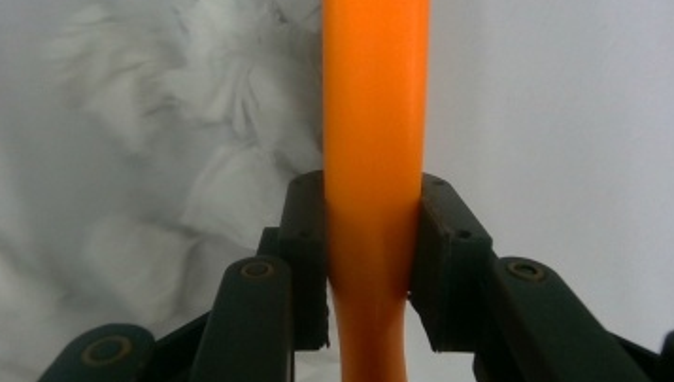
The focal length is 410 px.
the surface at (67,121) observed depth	138 mm
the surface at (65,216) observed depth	142 mm
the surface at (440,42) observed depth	156 mm
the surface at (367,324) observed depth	93 mm
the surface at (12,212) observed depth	139 mm
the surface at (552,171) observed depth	174 mm
